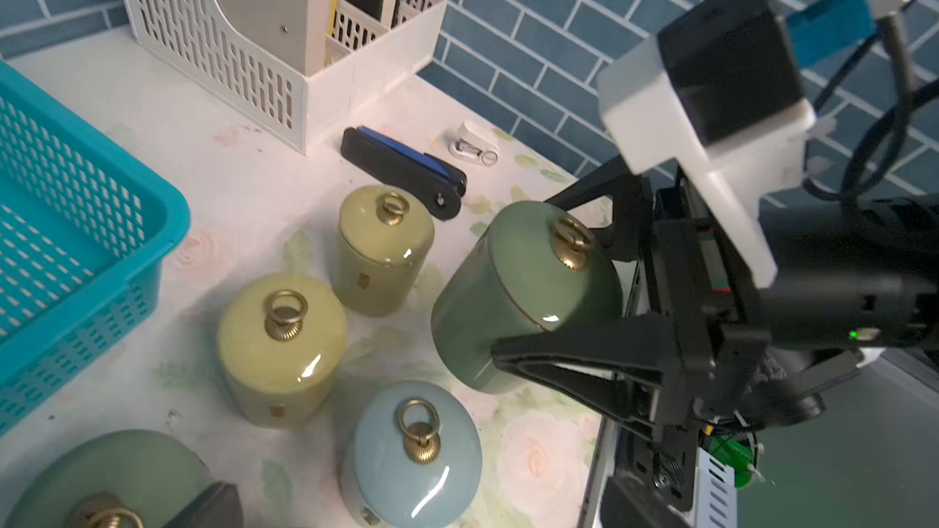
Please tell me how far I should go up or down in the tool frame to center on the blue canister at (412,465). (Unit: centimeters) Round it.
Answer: Move 10 centimeters down.
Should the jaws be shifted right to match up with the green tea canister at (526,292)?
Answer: Yep.
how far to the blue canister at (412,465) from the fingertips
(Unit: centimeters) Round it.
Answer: About 13 centimeters straight-line.
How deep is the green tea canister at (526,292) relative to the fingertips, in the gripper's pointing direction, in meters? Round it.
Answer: Still 0.09 meters.
